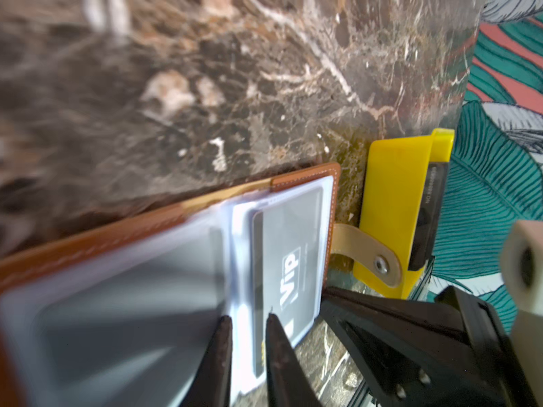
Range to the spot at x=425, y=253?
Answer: 21.7 centimetres.
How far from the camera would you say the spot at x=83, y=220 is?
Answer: 5.7 centimetres.
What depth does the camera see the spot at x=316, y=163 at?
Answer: 13.9 centimetres.
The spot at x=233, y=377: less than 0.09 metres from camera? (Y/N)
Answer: N.
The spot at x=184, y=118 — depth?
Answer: 7.2 centimetres.
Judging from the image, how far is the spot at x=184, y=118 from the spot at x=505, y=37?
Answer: 70.8 centimetres.
